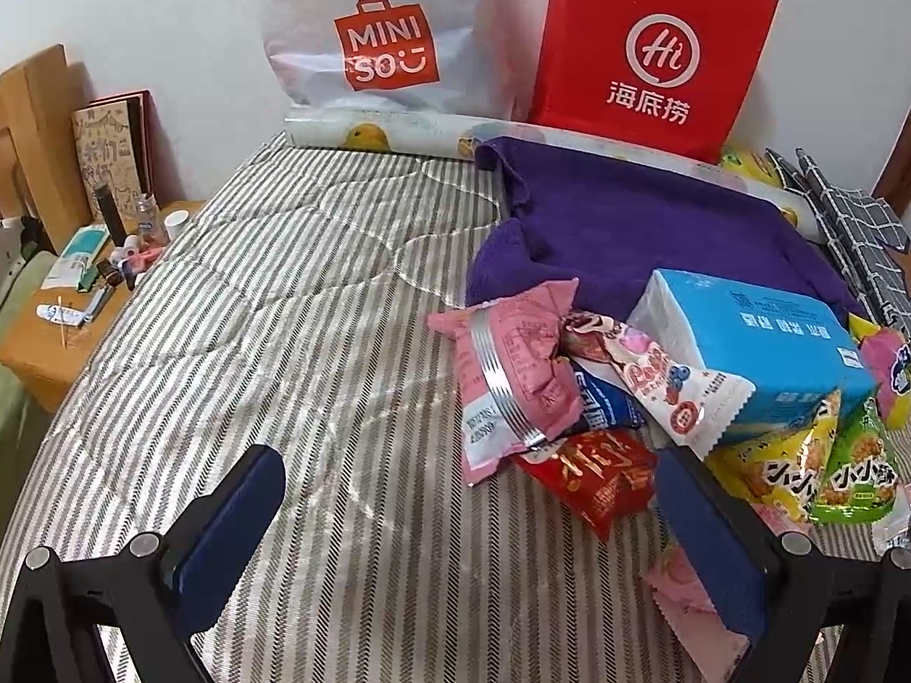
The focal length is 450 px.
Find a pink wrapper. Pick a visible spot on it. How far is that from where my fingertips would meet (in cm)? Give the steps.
Where the fingertips would meet: pixel (469, 438), depth ~ 13.1 cm
Pink wrapper: pixel (514, 369), depth ~ 17.9 cm
Ahead = object depth - fingertip depth = 17.9 - 13.1 = 4.8 cm
Right of the fingertips ~ 1.8 cm
Down from the fingertips ~ -1.6 cm
Straight-line distance = sqrt(ahead**2 + right**2 + down**2) = sqrt(4.8**2 + 1.8**2 + (-1.6)**2) = 5.4 cm
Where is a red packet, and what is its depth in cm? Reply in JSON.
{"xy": [596, 470], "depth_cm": 16.5}
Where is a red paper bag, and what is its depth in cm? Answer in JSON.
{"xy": [652, 35], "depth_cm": 36.7}
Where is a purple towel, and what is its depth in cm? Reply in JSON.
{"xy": [638, 223], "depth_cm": 37.6}
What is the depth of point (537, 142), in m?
0.40
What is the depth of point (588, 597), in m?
0.15
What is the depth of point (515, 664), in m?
0.13
